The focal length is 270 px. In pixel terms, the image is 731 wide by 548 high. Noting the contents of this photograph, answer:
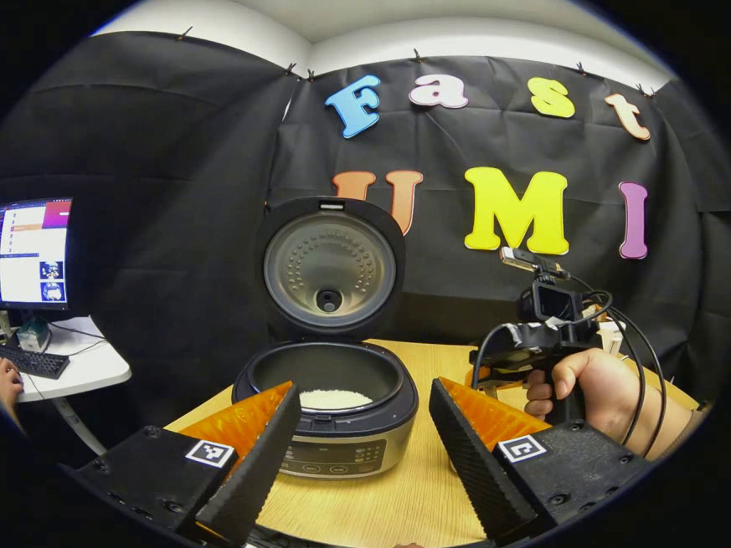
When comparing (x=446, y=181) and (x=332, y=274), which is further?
(x=446, y=181)

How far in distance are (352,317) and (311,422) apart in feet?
0.736

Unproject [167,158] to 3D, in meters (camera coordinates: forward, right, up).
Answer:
(0.634, -0.673, 0.445)

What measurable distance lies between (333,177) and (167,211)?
2.145 feet

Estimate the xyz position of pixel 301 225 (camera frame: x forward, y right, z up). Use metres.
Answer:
(0.361, -0.090, 0.078)

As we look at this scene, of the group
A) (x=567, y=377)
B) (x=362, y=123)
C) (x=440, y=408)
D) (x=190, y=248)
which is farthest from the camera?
(x=362, y=123)

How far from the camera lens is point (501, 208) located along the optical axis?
2.435 feet

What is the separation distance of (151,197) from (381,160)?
0.841 meters

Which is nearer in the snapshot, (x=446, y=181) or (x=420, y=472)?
(x=420, y=472)

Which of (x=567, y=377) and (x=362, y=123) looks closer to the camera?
(x=567, y=377)

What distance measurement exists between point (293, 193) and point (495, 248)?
79.8 cm

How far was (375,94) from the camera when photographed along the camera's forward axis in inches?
35.71

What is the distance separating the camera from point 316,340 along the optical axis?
1.314 feet

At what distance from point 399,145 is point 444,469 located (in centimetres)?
107.0

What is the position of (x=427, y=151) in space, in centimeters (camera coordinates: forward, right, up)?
(84.6, 22.3, 50.4)

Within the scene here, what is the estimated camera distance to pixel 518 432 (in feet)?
0.244

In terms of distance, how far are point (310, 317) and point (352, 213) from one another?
0.195 metres

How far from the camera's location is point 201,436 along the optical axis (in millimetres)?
71

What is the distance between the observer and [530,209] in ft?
2.294

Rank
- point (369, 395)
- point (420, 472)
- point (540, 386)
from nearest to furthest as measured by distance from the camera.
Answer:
point (540, 386) → point (420, 472) → point (369, 395)

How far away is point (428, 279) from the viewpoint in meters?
0.839

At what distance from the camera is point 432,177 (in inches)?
33.15

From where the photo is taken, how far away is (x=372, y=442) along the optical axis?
0.674ft
